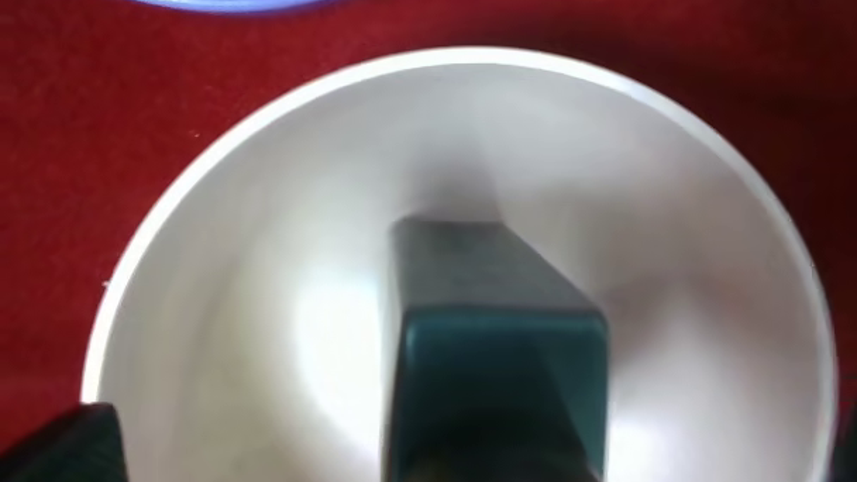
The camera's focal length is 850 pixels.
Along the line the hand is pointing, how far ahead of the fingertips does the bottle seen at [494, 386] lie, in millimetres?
14 mm
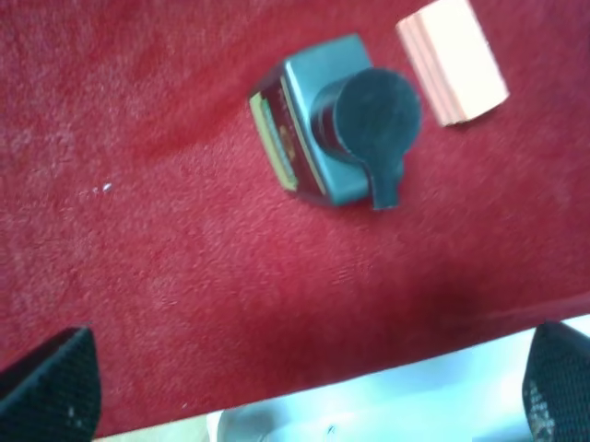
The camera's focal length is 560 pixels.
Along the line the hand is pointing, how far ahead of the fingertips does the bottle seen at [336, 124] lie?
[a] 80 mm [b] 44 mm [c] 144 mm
a
